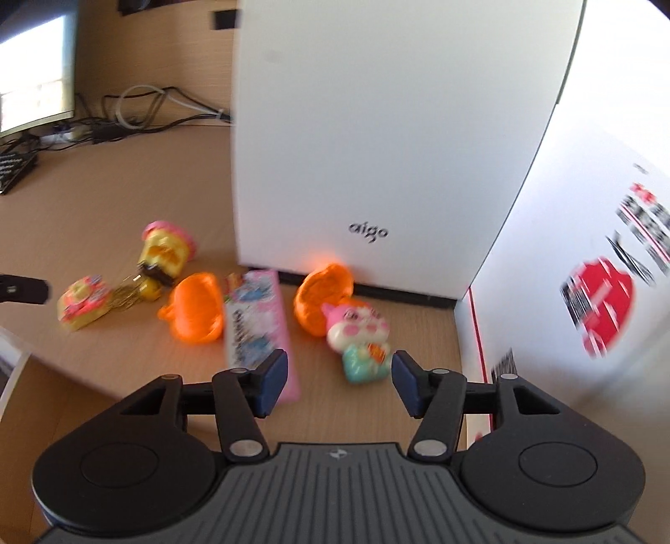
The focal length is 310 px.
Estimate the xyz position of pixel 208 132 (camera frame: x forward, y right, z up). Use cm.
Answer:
(53.2, -26.7, 30.7)

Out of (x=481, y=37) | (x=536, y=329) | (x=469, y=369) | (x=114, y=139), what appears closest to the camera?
(x=481, y=37)

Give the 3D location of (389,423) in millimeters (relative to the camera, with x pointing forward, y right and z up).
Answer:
(201, 34, -97)

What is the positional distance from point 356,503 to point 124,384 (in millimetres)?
222

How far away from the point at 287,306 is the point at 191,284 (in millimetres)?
81

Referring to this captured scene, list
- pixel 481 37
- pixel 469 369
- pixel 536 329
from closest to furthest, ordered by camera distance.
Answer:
1. pixel 481 37
2. pixel 536 329
3. pixel 469 369

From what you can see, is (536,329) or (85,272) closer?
(536,329)

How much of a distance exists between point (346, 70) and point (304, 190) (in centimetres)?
7.7

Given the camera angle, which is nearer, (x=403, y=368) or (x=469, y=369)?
(x=403, y=368)

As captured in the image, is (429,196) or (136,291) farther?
(136,291)

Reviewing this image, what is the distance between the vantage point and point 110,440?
0.048 metres

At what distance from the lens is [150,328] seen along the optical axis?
0.223m

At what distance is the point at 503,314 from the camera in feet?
0.680

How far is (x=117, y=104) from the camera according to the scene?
0.501 m

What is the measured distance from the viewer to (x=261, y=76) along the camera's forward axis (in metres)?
0.136

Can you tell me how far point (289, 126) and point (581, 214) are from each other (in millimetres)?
174

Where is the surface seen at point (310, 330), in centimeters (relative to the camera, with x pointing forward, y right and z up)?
(23.7, -2.3, -3.5)

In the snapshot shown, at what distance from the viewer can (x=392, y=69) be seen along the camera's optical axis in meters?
0.128

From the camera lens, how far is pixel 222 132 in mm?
536

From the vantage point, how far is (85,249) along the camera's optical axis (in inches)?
10.62

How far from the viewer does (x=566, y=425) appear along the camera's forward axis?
0.054 metres

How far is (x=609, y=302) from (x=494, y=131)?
0.107 m

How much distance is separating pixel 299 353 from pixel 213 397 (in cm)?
15.2
